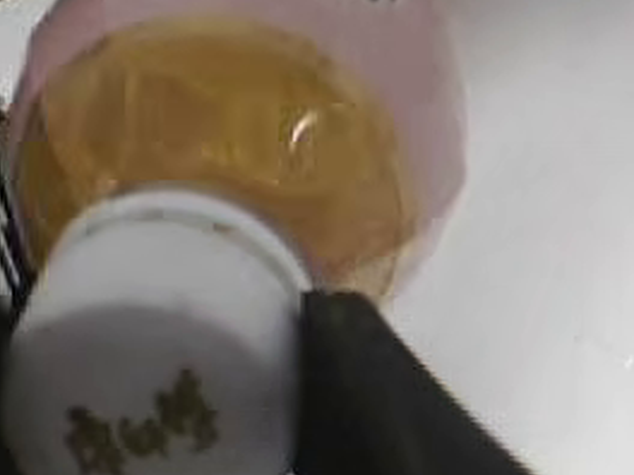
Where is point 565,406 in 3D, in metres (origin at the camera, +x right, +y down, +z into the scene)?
(0.063, 0.043, 0.319)

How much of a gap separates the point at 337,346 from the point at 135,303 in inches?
0.83

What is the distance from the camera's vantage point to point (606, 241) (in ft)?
1.002

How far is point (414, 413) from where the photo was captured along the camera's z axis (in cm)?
9.5

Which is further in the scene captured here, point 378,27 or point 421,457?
point 378,27

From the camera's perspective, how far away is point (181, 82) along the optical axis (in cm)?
15.4

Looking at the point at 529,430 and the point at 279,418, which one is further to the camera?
the point at 529,430

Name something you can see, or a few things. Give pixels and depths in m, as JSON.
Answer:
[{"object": "white cap", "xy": [152, 406], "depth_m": 0.116}]

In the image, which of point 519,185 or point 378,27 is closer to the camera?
point 378,27

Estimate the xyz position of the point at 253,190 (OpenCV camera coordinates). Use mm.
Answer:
(-8, -6, 151)

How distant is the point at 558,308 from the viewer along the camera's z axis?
0.315 metres

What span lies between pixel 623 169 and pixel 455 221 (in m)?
0.046

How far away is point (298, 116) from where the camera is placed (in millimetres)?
154

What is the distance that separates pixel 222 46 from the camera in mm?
154

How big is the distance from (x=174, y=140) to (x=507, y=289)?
0.597 feet

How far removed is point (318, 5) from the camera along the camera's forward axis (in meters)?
0.164

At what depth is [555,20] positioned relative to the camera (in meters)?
0.298
